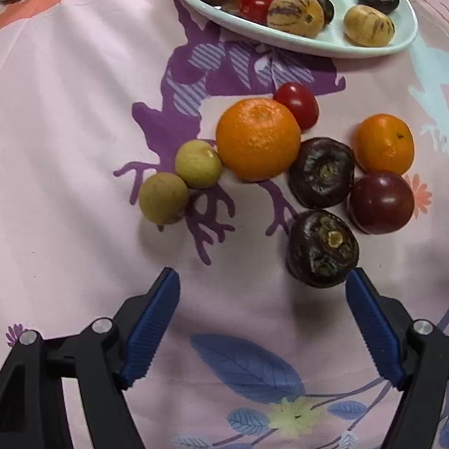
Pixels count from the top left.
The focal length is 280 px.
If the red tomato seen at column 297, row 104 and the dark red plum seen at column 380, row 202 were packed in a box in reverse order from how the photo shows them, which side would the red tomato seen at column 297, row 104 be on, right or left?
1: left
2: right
2
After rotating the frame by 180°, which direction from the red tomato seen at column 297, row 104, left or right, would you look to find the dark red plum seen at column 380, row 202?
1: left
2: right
1
